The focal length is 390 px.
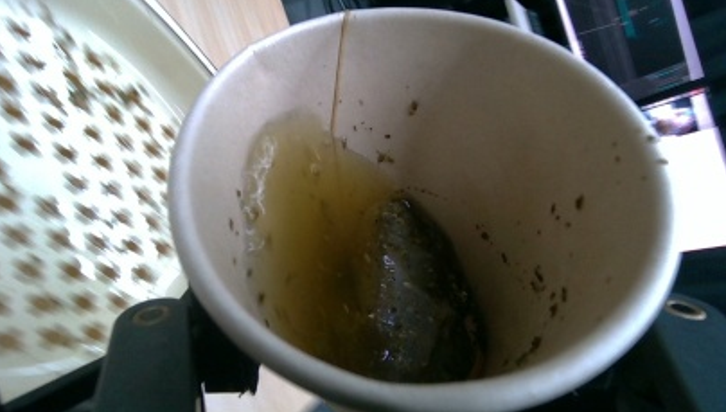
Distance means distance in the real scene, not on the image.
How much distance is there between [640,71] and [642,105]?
135 millimetres

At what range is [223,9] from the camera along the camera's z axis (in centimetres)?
35.5

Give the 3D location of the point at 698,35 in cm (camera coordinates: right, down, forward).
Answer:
(131.6, -67.1, 153.9)

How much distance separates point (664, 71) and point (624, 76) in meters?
0.13

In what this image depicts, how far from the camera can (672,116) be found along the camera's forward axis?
60.88 inches

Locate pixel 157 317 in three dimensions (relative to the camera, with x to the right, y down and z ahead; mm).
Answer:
(-35, 19, 67)

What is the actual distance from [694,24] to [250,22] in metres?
1.90

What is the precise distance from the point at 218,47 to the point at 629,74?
1.76 m

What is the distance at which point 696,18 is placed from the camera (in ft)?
5.01

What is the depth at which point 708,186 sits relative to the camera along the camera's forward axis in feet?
5.05

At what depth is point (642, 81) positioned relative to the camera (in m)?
1.56

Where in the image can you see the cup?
(536, 152)

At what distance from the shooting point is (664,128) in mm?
1566

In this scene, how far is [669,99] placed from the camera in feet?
5.04

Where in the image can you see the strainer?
(60, 170)

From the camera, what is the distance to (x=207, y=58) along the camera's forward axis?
32.2 centimetres

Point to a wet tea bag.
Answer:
[417, 301]
